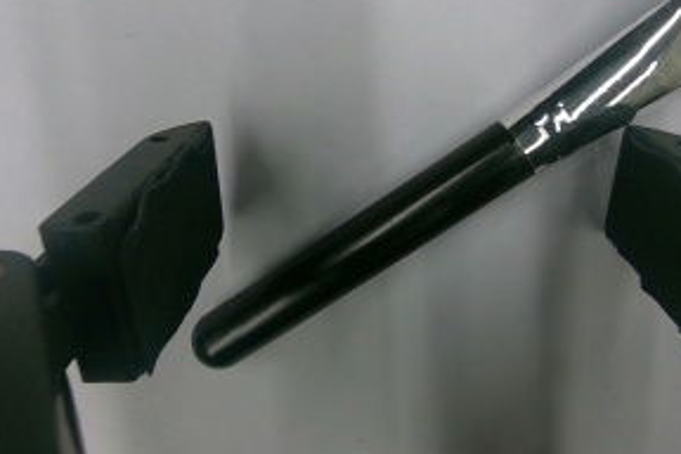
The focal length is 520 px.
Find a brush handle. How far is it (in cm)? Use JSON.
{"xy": [485, 166], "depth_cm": 9.3}
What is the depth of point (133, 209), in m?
0.067
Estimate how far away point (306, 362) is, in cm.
11.2
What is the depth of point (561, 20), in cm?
9.7
